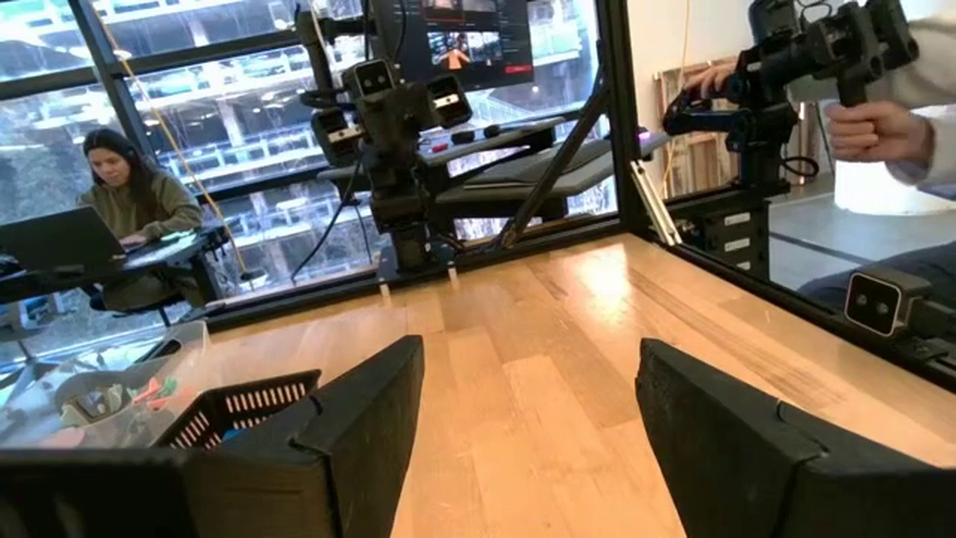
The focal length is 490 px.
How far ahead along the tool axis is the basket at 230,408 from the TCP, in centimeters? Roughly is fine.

27 centimeters

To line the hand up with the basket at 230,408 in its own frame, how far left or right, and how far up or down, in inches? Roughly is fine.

left 9 inches, down 8 inches

